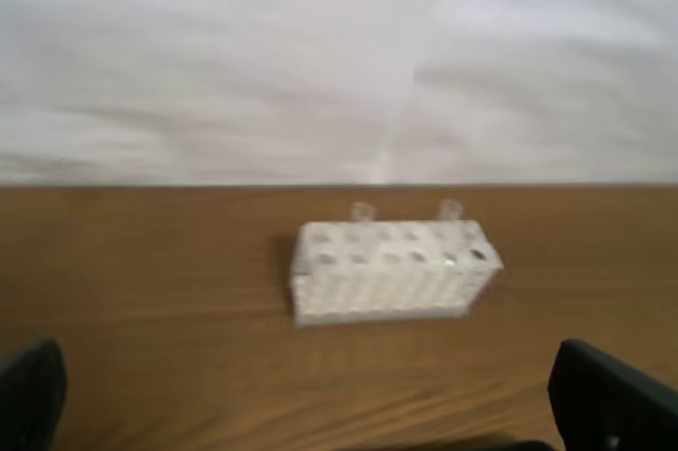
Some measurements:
Which way to the rack located at [392, 271] from the tool tip, left or right?
=> right
The rack located at [392, 271]: still ahead of the fingertips after they advance 0.5 m in the direction they face? Yes or no?
=> No
